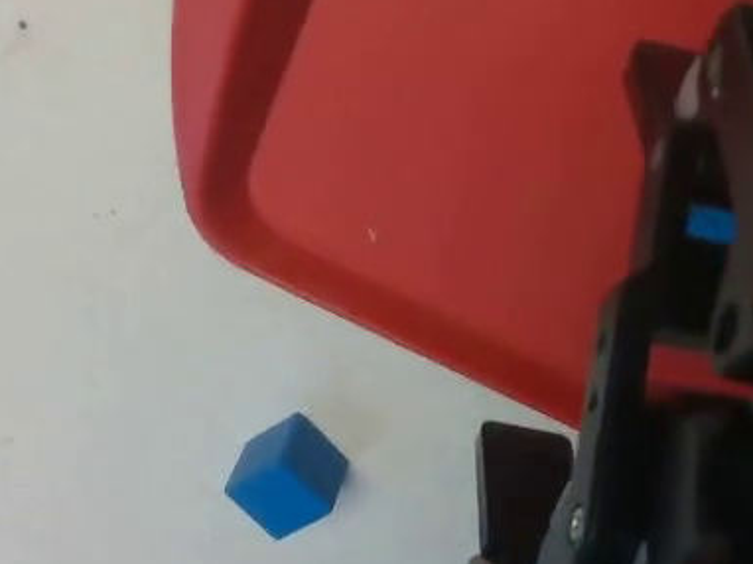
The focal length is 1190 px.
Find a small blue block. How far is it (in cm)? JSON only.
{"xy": [286, 476], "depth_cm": 41.9}
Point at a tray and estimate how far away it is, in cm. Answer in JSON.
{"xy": [464, 146], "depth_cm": 36.7}
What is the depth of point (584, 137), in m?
0.359
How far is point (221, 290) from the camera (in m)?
0.413
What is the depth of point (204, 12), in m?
0.331
